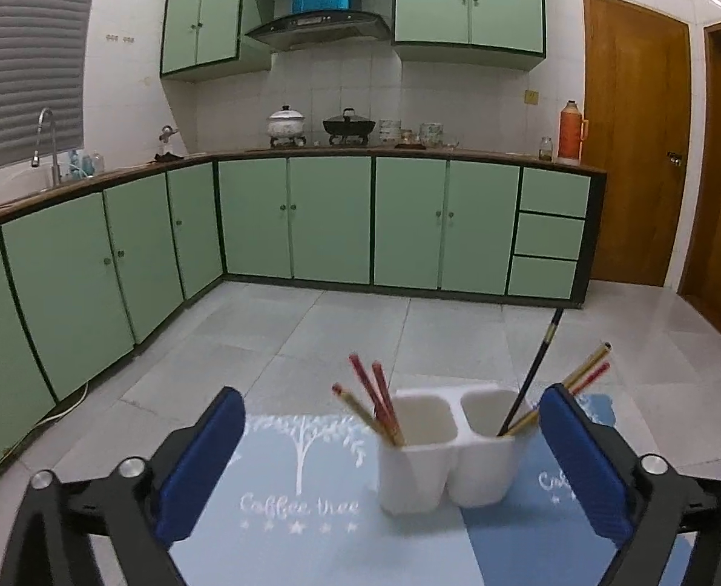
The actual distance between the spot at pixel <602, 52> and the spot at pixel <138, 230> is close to 2.79 m.
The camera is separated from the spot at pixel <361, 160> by 1.77 m.
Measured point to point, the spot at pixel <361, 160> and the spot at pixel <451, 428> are 1.65 m apart.
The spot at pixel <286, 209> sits 1.97 m from the camera.
